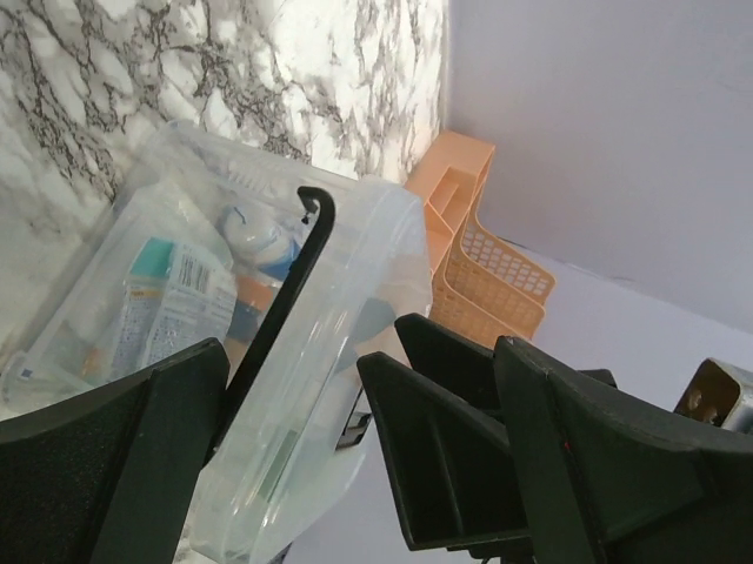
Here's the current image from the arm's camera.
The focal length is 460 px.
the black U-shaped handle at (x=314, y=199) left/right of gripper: left
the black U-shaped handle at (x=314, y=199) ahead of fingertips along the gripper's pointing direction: 65mm
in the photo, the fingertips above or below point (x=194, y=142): below
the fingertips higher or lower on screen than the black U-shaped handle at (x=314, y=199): lower
